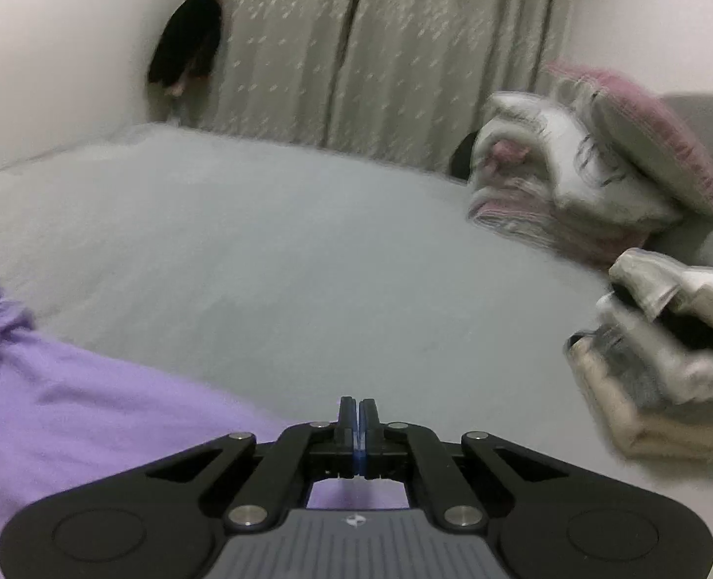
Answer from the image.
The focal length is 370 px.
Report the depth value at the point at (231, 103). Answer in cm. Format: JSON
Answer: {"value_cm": 228.0}
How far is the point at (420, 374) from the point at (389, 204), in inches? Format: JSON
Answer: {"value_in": 21.9}
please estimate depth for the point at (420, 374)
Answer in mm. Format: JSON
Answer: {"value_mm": 308}
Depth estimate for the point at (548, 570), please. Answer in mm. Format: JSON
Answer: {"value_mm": 35}
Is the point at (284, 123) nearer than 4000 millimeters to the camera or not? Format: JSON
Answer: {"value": true}
